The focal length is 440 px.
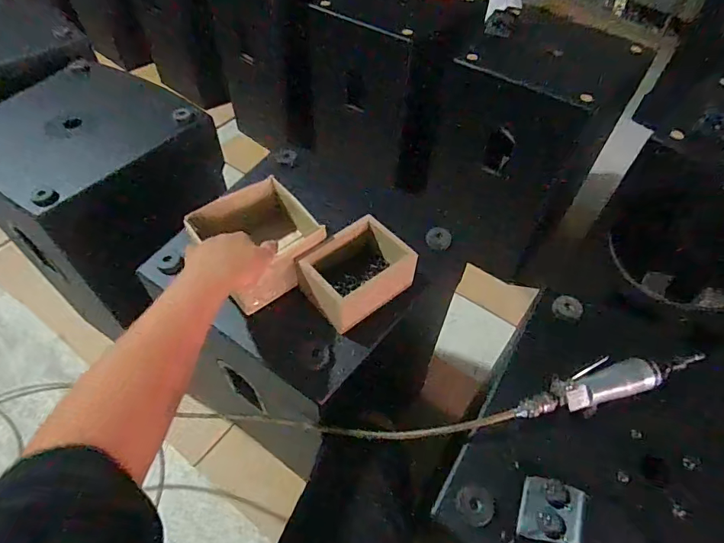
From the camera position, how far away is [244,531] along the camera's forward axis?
1007 millimetres

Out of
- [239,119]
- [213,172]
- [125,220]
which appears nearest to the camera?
[125,220]

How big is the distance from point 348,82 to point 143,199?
2.447 ft

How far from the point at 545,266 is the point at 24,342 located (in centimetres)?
159.8

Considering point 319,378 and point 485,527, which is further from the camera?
point 319,378

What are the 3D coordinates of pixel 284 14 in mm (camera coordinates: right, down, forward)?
(-256, -852, 1438)

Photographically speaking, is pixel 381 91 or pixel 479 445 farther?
pixel 381 91

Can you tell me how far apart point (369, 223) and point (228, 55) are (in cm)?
134.1

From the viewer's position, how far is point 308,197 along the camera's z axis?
153.6 centimetres

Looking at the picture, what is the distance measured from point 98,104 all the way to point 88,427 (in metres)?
0.826

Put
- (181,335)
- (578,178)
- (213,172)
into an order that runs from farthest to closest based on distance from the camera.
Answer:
(578,178)
(213,172)
(181,335)

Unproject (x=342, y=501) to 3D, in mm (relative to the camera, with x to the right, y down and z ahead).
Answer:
(-23, 275, 520)

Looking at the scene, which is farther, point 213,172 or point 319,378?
point 213,172

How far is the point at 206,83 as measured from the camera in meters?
1.792

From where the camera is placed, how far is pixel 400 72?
4.118 feet

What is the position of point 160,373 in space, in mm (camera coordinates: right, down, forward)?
(-183, 92, 392)

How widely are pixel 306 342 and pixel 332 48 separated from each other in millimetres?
1056

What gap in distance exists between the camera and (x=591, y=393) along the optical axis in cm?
52.8

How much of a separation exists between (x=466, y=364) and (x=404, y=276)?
1.839 ft

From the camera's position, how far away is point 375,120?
53.31 inches

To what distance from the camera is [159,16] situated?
5.591 feet

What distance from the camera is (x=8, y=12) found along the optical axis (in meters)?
1.198

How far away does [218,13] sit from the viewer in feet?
5.133
